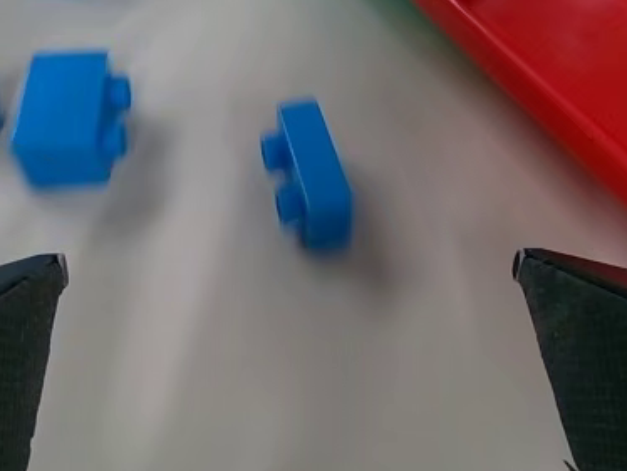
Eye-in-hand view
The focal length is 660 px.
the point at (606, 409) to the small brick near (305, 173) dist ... 8.0 cm
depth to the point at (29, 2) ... 20.2 cm
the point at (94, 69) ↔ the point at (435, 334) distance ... 9.8 cm
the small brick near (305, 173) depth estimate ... 14.3 cm
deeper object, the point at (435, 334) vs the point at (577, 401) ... the point at (435, 334)
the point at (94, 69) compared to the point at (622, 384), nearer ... the point at (622, 384)
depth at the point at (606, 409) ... 8.1 cm
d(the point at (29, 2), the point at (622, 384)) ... 19.8 cm
